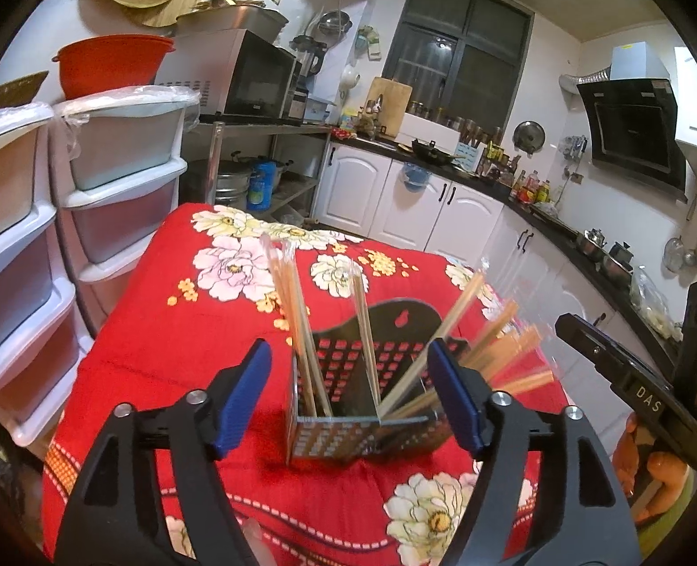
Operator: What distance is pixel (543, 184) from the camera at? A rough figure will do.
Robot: Roughly 1722 mm.
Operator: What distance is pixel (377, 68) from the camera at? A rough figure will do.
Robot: Roughly 1702 mm.
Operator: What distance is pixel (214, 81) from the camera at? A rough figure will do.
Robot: Roughly 511 mm.
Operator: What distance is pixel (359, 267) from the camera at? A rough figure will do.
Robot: Roughly 524 mm.
